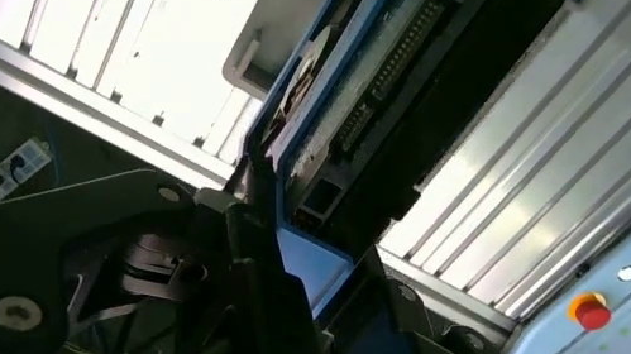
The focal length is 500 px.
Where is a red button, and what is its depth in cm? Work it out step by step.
Pixel: (589, 310)
Edge pixels: (579, 304), (604, 324)
Apparent size = sqrt((604 - 579)**2 + (324 - 304)**2) = 32 px
Actual size ~ 3.0 cm
Distance from the camera = focal length * actual size / apparent size = 500 * 3.0 / 32 = 46.9 cm
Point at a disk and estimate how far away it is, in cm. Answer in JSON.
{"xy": [397, 80], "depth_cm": 10.3}
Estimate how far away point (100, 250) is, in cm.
9.1
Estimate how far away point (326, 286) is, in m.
0.12
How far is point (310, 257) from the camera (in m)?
0.12
